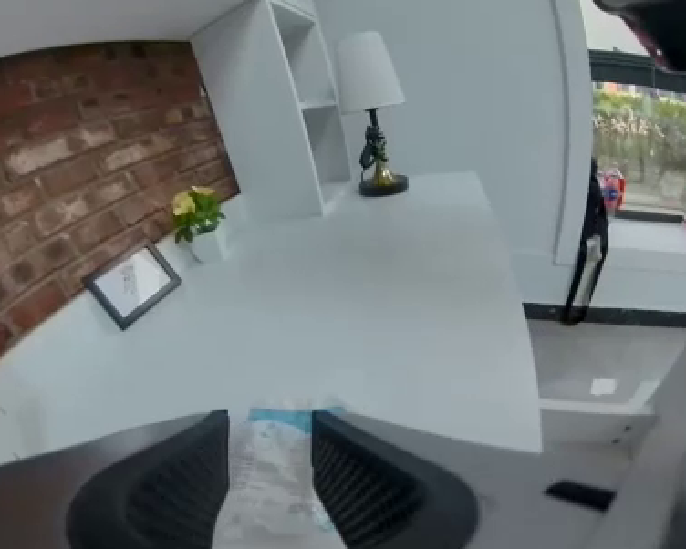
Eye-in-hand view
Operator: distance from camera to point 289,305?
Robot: 38.2 cm
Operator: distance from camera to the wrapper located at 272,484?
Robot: 18.5 cm
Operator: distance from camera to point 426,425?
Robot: 22.2 cm
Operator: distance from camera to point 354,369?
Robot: 28.0 cm
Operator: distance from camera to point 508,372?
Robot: 25.1 cm
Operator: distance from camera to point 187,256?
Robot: 51.7 cm
